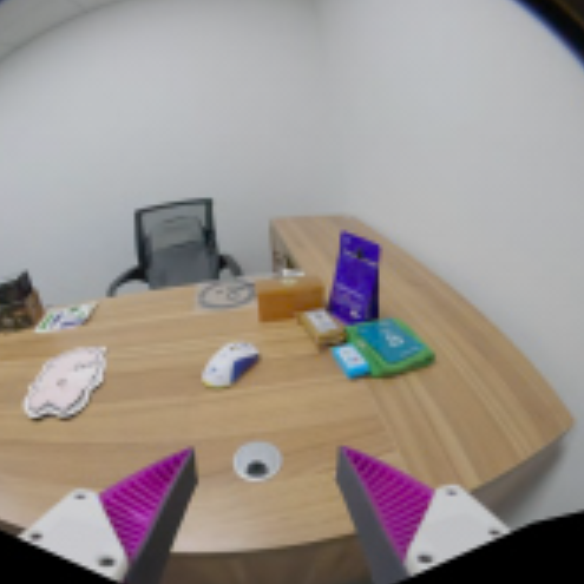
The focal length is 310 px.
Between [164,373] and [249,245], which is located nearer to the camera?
[164,373]

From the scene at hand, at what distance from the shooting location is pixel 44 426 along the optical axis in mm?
385

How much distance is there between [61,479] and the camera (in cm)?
30.0

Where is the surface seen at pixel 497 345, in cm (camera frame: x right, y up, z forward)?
(49.3, -10.5, 60.7)

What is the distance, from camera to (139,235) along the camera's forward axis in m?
1.446

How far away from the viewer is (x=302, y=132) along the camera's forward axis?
5.733 ft

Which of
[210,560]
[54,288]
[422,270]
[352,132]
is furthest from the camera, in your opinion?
[54,288]

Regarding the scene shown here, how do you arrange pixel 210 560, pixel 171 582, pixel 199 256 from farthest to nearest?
pixel 199 256, pixel 171 582, pixel 210 560

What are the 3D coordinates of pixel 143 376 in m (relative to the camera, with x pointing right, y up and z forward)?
(-0.282, -0.157, 0.526)

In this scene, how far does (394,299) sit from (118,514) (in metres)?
0.801

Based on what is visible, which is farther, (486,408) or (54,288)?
(54,288)

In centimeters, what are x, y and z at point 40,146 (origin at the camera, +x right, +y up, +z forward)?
(-163.0, 108.1, 137.1)

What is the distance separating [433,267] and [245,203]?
1237 millimetres

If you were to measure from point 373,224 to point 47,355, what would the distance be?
56.04 inches

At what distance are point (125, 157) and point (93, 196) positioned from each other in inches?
13.07

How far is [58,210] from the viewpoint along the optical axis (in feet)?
5.236

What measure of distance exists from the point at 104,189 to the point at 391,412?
1988mm

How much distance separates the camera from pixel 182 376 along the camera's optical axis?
53.0 cm

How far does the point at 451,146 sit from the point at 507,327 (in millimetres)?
554

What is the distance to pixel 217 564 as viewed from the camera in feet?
0.901

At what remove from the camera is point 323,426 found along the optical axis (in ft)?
1.417

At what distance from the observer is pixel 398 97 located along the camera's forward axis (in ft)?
3.222

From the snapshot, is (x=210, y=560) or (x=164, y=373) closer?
(x=210, y=560)
